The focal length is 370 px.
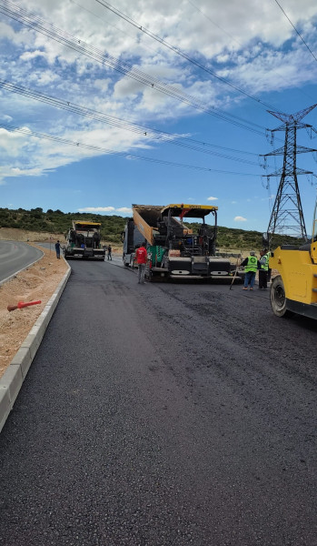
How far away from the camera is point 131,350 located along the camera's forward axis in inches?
221

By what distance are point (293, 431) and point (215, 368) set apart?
5.52 ft

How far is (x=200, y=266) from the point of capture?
49.6 feet

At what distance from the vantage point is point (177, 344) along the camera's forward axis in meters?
6.05

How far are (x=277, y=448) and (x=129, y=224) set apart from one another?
20304 millimetres

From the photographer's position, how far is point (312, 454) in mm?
2977

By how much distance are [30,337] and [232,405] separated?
3084 mm

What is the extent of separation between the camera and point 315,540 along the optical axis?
6.94 feet

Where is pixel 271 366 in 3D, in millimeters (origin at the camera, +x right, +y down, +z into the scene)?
(1564, 1293, 5105)

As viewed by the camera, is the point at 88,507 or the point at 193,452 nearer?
the point at 88,507

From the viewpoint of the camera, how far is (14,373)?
3955 millimetres

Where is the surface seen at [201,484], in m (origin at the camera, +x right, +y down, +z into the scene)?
(0.30, 1.47, 2.55)

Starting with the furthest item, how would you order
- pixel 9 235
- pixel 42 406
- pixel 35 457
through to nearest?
pixel 9 235
pixel 42 406
pixel 35 457

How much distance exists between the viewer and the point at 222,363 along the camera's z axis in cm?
514

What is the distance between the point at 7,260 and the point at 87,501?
2572 cm

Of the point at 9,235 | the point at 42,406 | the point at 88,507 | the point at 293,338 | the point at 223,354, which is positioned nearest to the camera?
the point at 88,507

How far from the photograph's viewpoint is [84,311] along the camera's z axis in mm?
8508

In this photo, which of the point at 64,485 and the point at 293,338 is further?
the point at 293,338

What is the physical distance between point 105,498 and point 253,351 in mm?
3829

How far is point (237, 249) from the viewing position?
52.3 metres

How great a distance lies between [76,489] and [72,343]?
11.6ft

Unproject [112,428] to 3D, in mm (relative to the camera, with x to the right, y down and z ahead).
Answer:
(-414, 1386, 3289)
